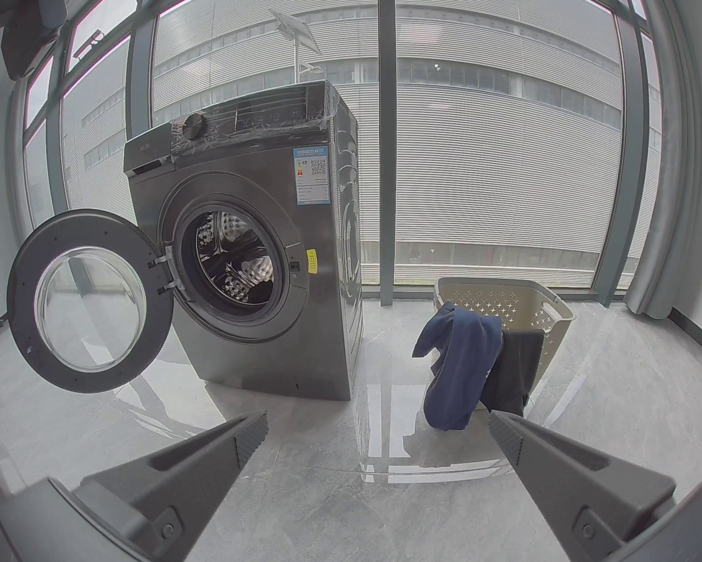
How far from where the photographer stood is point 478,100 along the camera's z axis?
0.92 m

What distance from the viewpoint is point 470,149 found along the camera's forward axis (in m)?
1.04

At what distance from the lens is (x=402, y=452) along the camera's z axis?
0.55m

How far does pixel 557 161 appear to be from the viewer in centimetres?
96.4

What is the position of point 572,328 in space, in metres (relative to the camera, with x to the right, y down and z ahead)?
(1.159, 0.242, 0.932)

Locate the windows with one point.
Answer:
(501,124)

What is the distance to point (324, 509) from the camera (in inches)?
16.70

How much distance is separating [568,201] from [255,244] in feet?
5.41

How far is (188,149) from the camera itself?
44.0cm

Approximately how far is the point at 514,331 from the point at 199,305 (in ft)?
2.79

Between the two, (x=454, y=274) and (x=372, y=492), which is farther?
(x=454, y=274)

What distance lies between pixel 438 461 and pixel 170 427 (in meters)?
0.85

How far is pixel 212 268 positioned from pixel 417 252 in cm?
101.3

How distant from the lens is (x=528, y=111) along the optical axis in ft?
2.92

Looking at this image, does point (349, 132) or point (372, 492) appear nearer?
point (372, 492)

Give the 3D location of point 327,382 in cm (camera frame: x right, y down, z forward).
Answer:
(-7.3, 30.4, 68.2)

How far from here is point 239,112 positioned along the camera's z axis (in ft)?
1.32

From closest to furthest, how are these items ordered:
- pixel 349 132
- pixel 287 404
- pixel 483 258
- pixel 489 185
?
pixel 349 132
pixel 287 404
pixel 489 185
pixel 483 258
